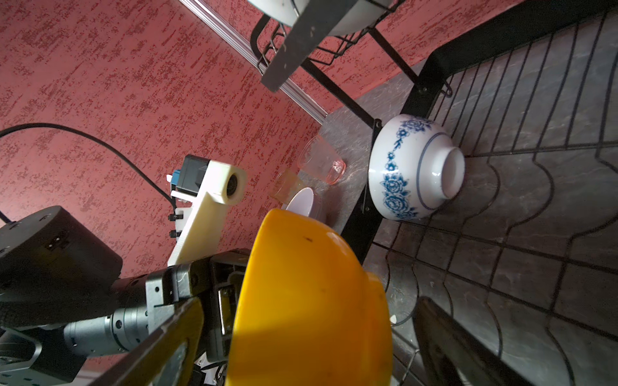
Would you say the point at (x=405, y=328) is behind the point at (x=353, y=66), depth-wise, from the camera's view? No.
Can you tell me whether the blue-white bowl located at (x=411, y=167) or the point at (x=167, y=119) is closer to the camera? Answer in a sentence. Between the blue-white bowl located at (x=411, y=167) and the point at (x=167, y=119), the lens is nearest to the blue-white bowl located at (x=411, y=167).
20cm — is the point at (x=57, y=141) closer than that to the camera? No.
